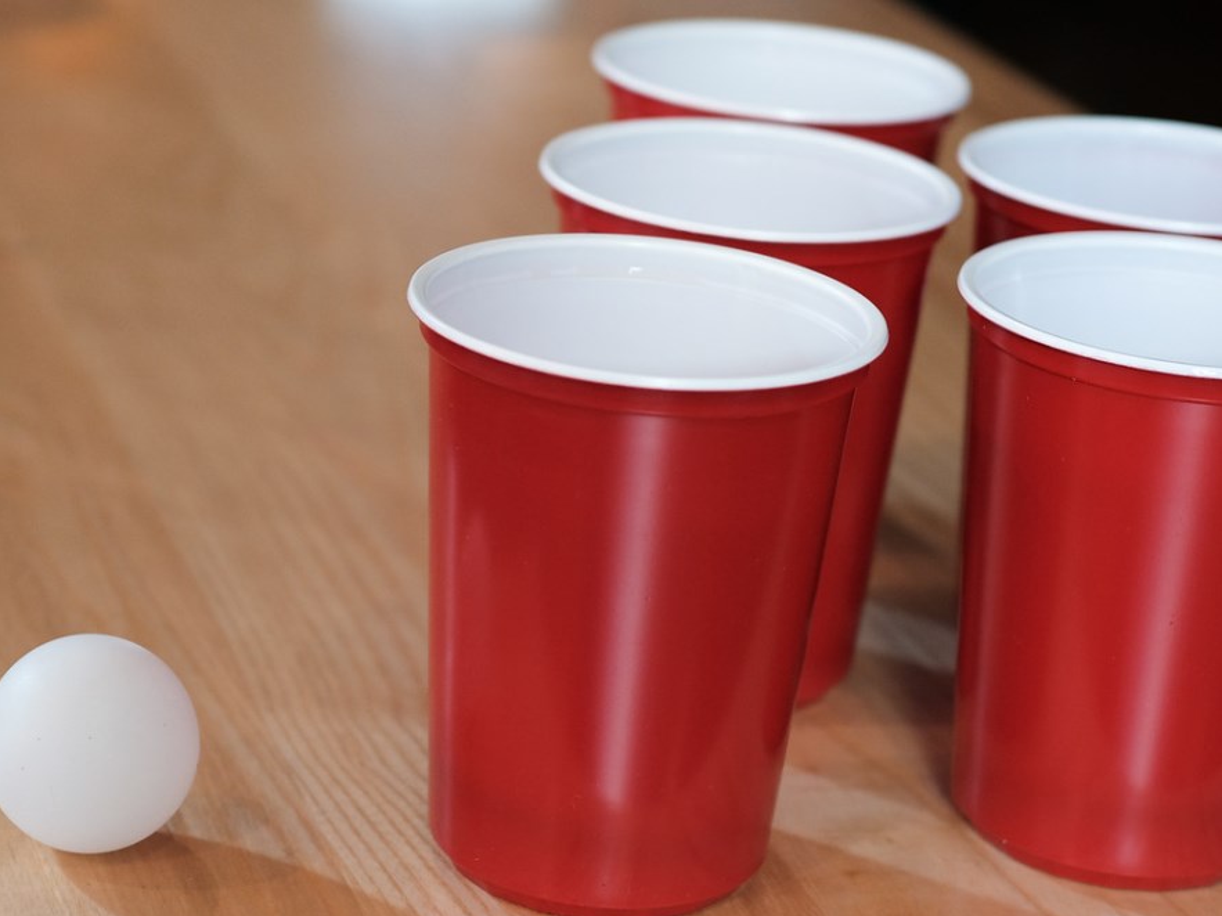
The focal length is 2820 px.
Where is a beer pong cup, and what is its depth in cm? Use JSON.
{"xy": [623, 555], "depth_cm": 49.3}
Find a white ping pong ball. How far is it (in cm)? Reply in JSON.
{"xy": [89, 742], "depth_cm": 51.6}
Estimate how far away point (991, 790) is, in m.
0.555
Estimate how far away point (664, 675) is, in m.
0.504
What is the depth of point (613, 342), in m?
0.553
